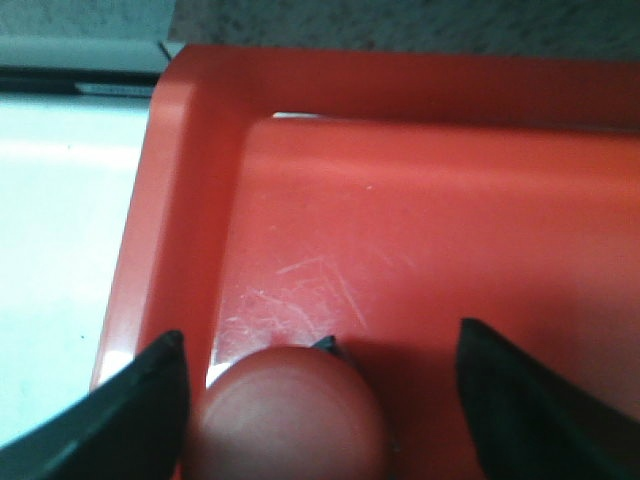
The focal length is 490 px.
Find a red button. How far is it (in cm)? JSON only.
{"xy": [295, 414], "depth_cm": 8.8}
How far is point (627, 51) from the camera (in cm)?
11.9
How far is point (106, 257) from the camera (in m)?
0.186
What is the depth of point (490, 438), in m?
0.099
